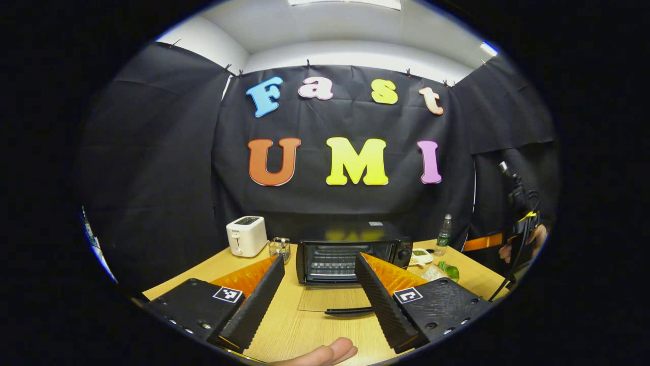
Prompt: If I'm looking through this camera, how far away is the spot at [296, 190]? I need it in metres. No need to be exact. Just the number.
Response: 0.84

Prompt: If I'm looking through this camera, how far away is the spot at [253, 91]? I need it in metres. No need to be exact. Just the number.
Response: 0.86

Prompt: If I'm looking through this camera, how far away is the spot at [196, 123]? I need it in metres. No need to be exact. Just the number.
Response: 0.64

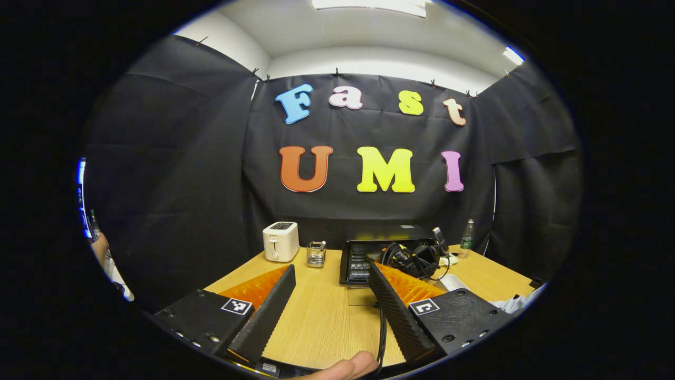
Prompt: If I'm looking through this camera, how far away is the spot at [465, 141]? I need it in metres. No need to be exact. Just the number.
Response: 0.84

Prompt: If I'm looking through this camera, how far away is the spot at [477, 212]? I need it in metres. No need to be exact. Just the number.
Response: 0.85

Prompt: If I'm looking through this camera, how far away is the spot at [234, 230]? I need it in metres. No need to be exact. Just the number.
Response: 0.80

